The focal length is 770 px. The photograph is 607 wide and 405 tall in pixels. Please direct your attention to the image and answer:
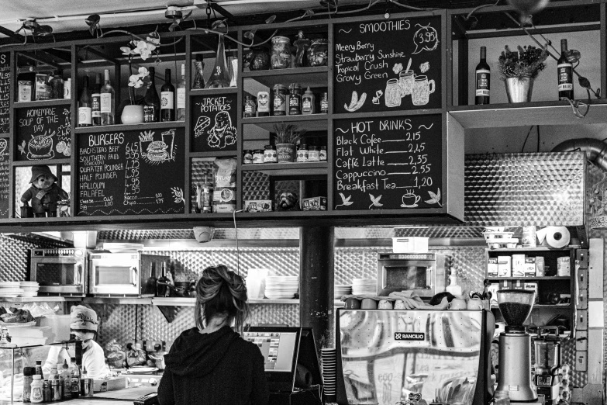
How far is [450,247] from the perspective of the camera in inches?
310

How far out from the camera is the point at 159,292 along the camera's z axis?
8.19 meters

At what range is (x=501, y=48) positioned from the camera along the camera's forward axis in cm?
607

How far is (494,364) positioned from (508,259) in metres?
1.10

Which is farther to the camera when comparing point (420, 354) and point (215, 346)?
point (420, 354)

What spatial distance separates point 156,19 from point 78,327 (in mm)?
3112

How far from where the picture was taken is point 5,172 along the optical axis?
5594 millimetres

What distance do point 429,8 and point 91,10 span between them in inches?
88.9

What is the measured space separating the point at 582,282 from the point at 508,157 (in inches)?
56.4

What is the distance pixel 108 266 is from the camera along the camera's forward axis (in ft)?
26.5

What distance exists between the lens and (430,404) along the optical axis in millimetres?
4023

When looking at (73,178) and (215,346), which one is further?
(73,178)

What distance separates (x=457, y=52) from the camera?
208 inches

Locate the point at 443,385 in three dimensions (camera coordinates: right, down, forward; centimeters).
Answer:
(74, 97, 408)

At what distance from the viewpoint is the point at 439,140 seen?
446cm

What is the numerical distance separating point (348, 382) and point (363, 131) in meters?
1.47

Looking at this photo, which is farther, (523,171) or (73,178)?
(523,171)

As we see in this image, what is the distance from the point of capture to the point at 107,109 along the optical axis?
5.29 meters

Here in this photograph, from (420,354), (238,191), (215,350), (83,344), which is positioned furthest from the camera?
(83,344)

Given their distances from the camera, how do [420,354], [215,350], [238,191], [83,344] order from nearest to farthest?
[215,350] < [420,354] < [238,191] < [83,344]

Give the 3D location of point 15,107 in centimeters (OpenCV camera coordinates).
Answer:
(-207, -68, 552)

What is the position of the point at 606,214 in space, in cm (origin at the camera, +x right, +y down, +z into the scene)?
(285, 11, 723)

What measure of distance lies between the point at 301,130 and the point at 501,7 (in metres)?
1.53
